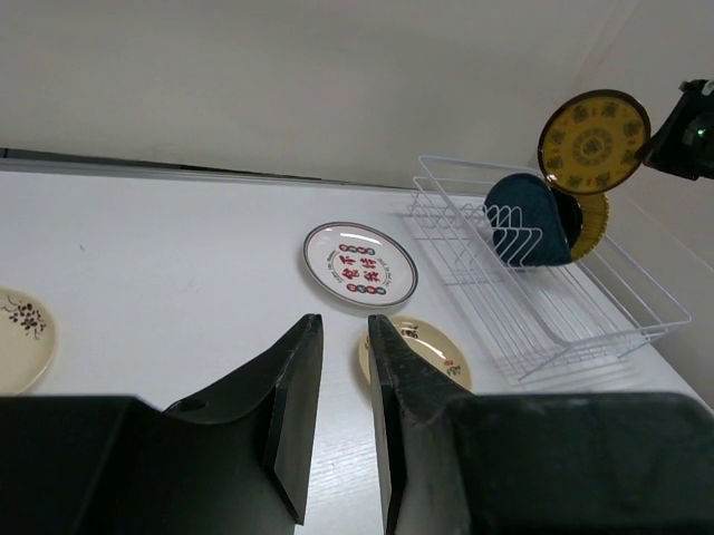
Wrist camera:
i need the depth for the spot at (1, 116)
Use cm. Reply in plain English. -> Looking through the camera, the spot at (1, 116) is about 57cm away.
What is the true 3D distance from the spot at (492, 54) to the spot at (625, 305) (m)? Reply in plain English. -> The straight-line distance between the spot at (492, 54) and the spot at (625, 305) is 0.54m.
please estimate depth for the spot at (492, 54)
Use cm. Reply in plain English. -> The depth of the spot at (492, 54) is 78cm.
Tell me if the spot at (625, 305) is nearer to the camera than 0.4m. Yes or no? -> no
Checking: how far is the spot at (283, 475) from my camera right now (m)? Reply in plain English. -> Measured from the camera, the spot at (283, 475) is 0.08m away.
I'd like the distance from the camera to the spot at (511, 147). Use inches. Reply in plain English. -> From the lens, the spot at (511, 147) is about 38in away.
